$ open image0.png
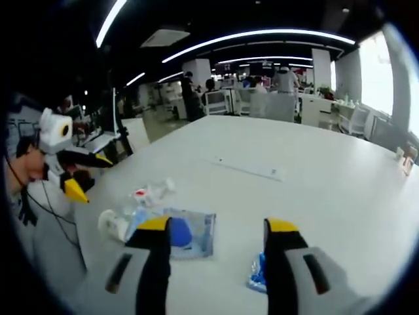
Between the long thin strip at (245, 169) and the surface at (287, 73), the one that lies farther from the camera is the surface at (287, 73).
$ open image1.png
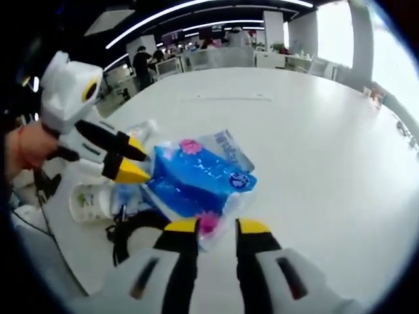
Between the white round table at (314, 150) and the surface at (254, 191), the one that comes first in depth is the surface at (254, 191).
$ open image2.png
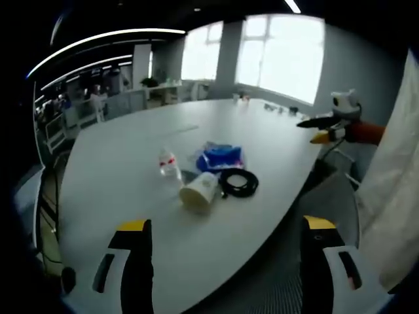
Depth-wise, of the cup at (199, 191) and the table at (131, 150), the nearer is the cup.
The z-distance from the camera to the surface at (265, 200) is 35.4 cm.
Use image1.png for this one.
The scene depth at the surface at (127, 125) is 38.2 cm.
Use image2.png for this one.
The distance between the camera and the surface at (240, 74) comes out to 256.9 cm.
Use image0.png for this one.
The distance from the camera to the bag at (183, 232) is 26.4 cm.
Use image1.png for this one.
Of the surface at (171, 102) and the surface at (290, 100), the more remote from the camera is the surface at (171, 102).
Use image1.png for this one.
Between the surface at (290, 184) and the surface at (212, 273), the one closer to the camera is the surface at (212, 273).
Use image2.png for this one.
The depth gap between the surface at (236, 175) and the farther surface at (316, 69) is 107.0 cm.
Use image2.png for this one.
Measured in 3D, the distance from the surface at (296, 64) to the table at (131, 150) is 261.8 cm.
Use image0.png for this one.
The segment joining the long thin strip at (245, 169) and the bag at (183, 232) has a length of 28.2 cm.
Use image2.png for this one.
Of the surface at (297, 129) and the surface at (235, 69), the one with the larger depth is the surface at (235, 69).
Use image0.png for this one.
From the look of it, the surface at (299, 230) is 22.9 cm from the camera.
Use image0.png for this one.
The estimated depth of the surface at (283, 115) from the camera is 108.1 cm.
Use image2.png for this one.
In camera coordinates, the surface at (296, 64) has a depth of 170.2 cm.
